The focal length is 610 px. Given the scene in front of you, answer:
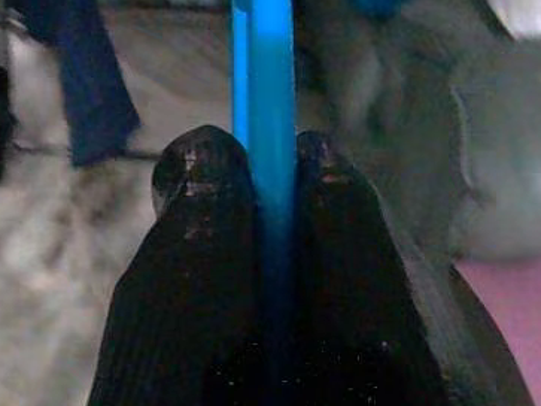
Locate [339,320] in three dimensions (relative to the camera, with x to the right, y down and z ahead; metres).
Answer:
(0.007, 0.012, 0.063)

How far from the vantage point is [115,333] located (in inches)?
2.40

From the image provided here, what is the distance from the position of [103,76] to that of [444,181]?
0.368m

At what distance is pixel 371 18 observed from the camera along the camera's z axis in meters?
0.894

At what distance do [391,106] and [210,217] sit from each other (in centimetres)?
81.6

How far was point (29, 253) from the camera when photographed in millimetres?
1032

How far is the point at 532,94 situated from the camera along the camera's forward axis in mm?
561

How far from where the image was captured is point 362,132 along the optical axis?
36.80 inches

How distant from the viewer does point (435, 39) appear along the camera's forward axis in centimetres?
70.6

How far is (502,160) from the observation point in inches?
21.75

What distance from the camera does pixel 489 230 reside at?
56.3 centimetres

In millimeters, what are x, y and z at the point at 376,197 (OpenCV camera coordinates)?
(13, -1, 78)

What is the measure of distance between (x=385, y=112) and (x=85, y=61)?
0.459 m

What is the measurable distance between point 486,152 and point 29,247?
791 mm

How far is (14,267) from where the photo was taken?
1.005 metres

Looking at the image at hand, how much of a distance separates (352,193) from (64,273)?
100.4 centimetres

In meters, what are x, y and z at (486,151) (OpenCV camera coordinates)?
(0.193, -0.048, 0.563)

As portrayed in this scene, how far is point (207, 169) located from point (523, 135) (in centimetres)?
52.9
